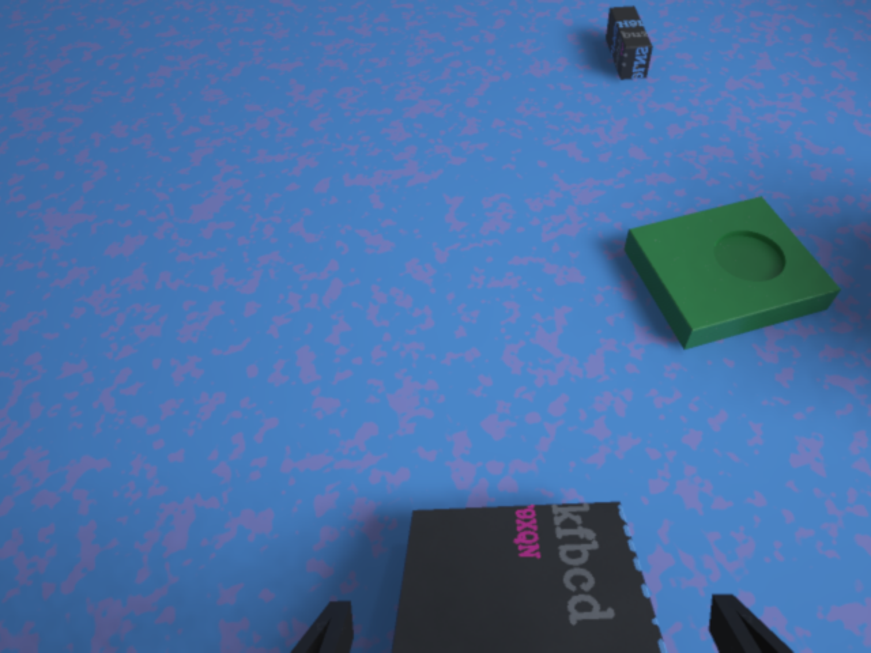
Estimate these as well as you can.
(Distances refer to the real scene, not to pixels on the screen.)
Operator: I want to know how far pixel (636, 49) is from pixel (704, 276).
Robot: 19.2cm
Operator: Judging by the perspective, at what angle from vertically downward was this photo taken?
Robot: 37°
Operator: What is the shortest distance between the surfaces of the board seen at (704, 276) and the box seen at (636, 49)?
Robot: 14.2cm
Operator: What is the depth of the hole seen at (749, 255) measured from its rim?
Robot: 0.4cm
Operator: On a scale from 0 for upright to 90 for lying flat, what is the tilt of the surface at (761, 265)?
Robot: 90°
